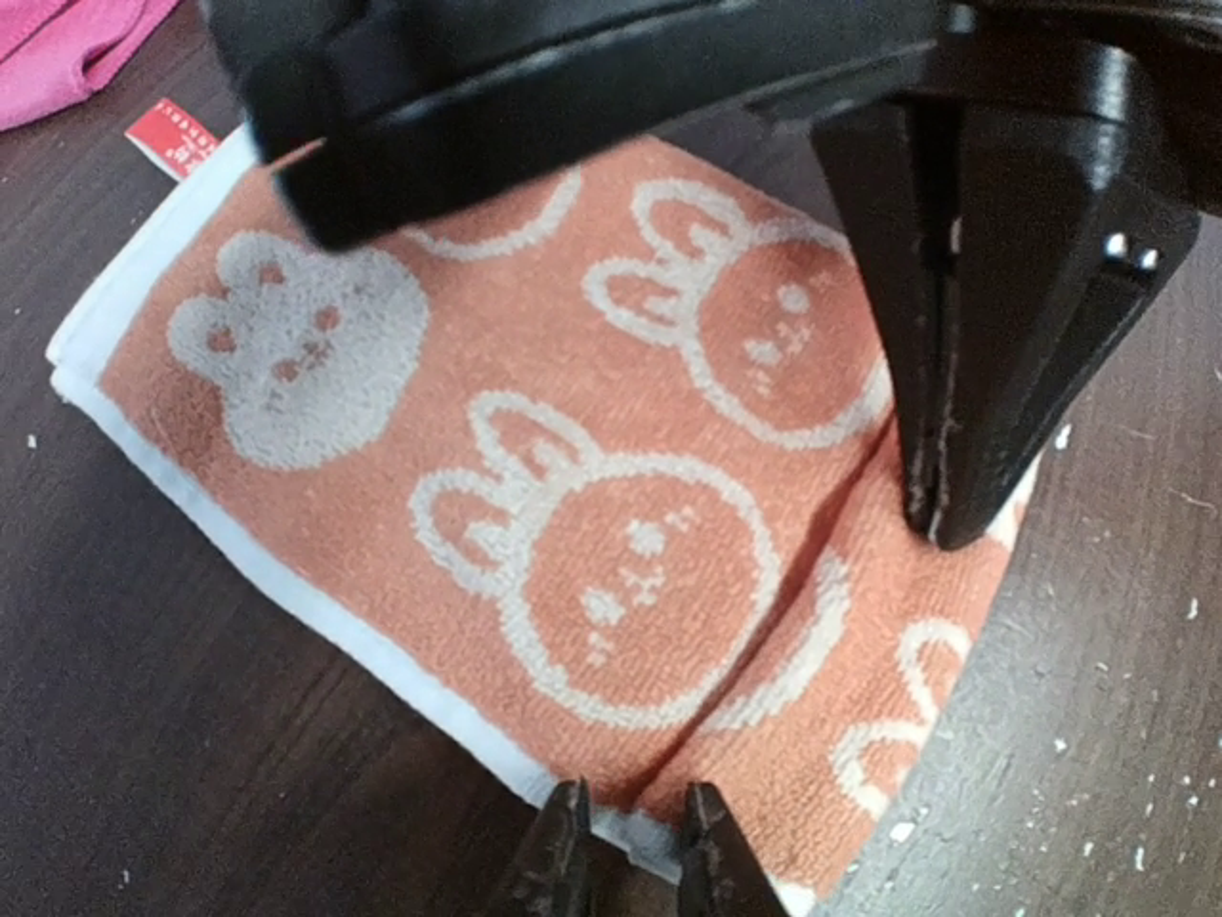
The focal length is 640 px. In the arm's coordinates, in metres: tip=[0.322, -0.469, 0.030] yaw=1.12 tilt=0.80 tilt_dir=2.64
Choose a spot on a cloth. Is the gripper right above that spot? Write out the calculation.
Cloth: pixel (554, 447)
Going straight down, the gripper lands at: (634, 809)
Error right in the image ≈ -0.014 m
Error up in the image ≈ 0.062 m
Image right, in the arm's axes = (cos(yaw), sin(yaw)) = (cos(1.12), sin(1.12)) = (0.436, 0.900)
Image up, in the arm's axes = (-sin(yaw), cos(yaw)) = (-0.900, 0.436)
Move = error right × image right + error up × image up = -0.014 × (0.436, 0.900) + 0.062 × (-0.900, 0.436) = (-0.062, 0.014) m
New position = tip + move = (0.322, -0.469) + (-0.062, 0.014) = (0.260, -0.455) m
Distance to move = √((-0.062)² + 0.014²) = 0.064 m
Lined up (within 0.02 m)? 0.064 ≥ 0.02, so no
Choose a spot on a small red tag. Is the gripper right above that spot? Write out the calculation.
Small red tag: pixel (172, 138)
Going straight down, the gripper lands at: (634, 809)
Error right in the image ≈ -0.128 m
Error up in the image ≈ 0.150 m
Image right, in the arm's axes = (cos(yaw), sin(yaw)) = (cos(1.12), sin(1.12)) = (0.436, 0.900)
Image up, in the arm's axes = (-sin(yaw), cos(yaw)) = (-0.900, 0.436)
Move = error right × image right + error up × image up = -0.128 × (0.436, 0.900) + 0.150 × (-0.900, 0.436) = (-0.191, -0.050) m
New position = tip + move = (0.322, -0.469) + (-0.191, -0.050) = (0.131, -0.519) m
Distance to move = √((-0.191)² + (-0.050)²) = 0.197 m
Lined up (within 0.02 m)? 0.197 ≥ 0.02, so no
